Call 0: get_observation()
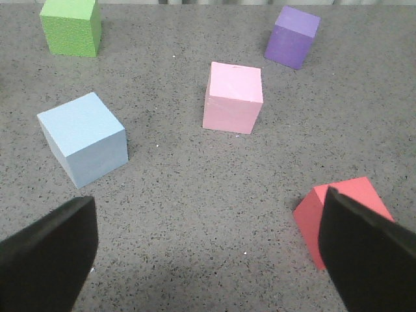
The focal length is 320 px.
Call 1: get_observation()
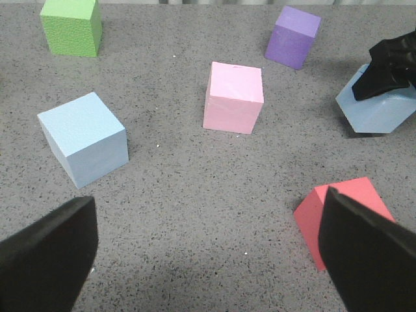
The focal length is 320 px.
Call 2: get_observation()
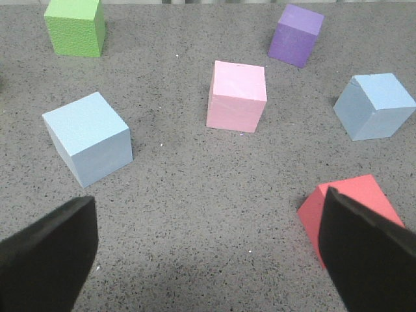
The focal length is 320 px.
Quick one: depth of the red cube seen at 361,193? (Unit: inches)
12.0 inches

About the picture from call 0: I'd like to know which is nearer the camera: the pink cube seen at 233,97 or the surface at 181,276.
The surface at 181,276

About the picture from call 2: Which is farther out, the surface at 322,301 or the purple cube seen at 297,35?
The purple cube seen at 297,35

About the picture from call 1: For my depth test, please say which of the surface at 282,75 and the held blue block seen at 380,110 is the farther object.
The surface at 282,75

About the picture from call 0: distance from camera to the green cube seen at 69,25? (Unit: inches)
16.2 inches

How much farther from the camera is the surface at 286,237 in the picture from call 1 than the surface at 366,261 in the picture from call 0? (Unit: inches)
10.0 inches

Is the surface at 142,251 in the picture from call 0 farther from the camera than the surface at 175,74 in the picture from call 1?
No

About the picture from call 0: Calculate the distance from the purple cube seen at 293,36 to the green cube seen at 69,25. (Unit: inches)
12.0 inches

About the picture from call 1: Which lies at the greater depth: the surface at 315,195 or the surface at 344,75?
The surface at 344,75

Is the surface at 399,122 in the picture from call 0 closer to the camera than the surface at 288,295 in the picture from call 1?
No

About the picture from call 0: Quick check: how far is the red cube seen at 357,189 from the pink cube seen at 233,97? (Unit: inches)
6.3 inches

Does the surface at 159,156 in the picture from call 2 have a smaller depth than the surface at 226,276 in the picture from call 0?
No

